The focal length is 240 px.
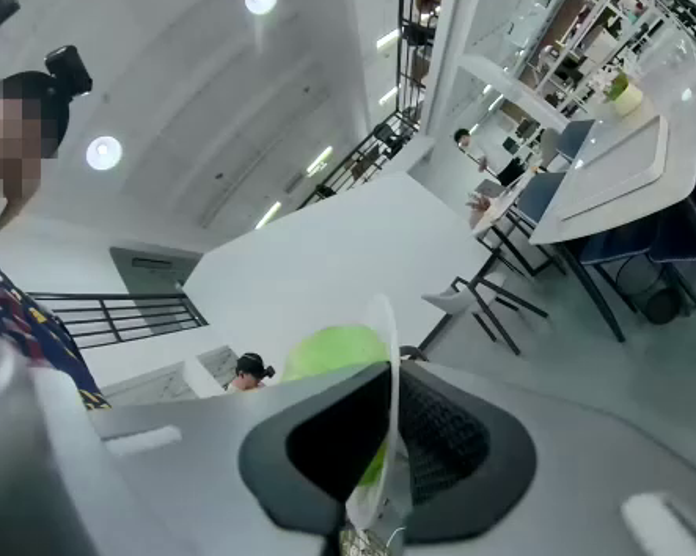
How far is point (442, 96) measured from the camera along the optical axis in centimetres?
368.2

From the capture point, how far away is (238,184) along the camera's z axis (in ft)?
21.933

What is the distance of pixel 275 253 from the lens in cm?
387.2

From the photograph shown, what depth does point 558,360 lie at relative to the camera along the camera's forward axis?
1089 mm

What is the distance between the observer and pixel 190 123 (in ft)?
14.338

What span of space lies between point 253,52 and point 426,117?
425.4 centimetres

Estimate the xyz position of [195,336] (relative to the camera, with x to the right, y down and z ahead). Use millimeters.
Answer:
(-2455, 970, 3652)

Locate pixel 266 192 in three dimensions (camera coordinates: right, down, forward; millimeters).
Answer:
(-2798, -2778, 7667)

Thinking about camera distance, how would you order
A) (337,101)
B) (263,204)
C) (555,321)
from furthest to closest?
(263,204) → (337,101) → (555,321)

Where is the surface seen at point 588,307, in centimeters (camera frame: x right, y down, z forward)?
(150.4, 24.1, 105.8)

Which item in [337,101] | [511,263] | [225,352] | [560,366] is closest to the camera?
[560,366]

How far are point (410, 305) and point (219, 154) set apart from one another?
5946mm

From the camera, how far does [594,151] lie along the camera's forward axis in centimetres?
54.5

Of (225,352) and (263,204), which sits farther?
(263,204)

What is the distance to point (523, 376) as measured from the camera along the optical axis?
4.276 feet

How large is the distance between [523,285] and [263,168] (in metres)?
7.406

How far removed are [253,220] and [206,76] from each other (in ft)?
16.179

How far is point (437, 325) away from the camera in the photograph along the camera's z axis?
336.0 centimetres

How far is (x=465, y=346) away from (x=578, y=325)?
1.390 metres

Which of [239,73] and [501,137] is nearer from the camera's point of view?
[239,73]

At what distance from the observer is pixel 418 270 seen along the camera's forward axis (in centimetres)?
344.6

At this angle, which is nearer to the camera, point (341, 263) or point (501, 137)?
point (341, 263)

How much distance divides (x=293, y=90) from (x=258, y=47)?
159.0cm
